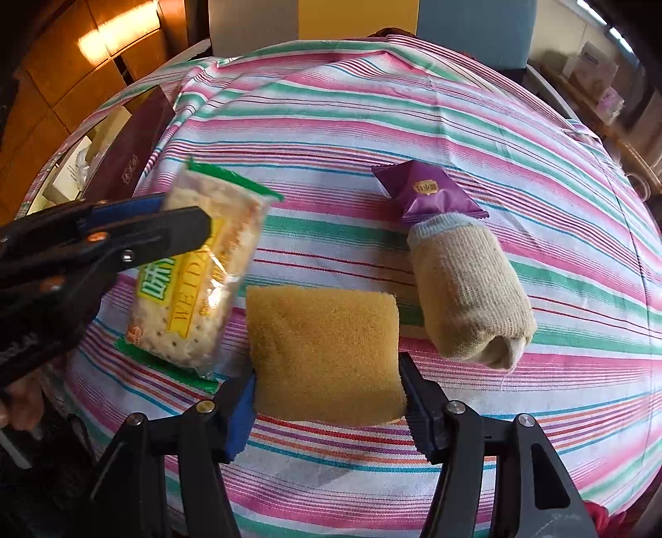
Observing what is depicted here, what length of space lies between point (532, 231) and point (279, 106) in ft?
0.841

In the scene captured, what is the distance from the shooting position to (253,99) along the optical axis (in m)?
0.203

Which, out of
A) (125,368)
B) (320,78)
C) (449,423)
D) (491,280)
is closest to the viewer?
(449,423)

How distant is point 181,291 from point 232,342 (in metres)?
0.039

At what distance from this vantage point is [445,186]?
0.120 m

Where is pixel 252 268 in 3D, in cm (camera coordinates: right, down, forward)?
(-4.5, -1.2, 14.2)

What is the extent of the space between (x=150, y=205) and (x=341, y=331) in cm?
11.2

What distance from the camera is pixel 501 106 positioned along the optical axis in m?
0.213

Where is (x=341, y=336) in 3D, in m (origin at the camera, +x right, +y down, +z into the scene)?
(0.004, 0.017, 0.092)

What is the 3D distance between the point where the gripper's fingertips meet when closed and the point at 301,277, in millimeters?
48

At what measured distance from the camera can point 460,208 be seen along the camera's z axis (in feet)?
0.402

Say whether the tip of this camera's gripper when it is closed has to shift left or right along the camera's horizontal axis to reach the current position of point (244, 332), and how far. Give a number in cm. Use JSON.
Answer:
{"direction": "left", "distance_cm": 4.6}

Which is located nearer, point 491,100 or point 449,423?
point 449,423

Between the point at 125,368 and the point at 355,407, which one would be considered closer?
the point at 355,407

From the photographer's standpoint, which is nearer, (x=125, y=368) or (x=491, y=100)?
(x=125, y=368)

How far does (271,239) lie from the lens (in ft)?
0.489

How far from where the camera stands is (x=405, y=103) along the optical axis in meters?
0.202

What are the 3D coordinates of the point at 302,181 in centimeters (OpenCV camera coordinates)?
(-1.9, -7.5, 16.5)

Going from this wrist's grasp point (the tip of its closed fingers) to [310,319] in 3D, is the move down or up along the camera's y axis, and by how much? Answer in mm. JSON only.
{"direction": "up", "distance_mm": 25}

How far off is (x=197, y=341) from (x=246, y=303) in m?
0.033

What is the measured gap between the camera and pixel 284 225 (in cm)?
15.2

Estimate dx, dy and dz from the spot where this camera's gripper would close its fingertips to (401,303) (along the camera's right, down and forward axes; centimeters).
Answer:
(3.7, -2.9, 0.4)

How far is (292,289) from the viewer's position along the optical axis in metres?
0.103

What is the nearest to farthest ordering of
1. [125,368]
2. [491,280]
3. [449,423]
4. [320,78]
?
1. [449,423]
2. [491,280]
3. [125,368]
4. [320,78]

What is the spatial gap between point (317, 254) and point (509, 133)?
267mm

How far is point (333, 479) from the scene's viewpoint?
0.100 metres

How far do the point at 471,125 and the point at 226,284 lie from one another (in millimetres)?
270
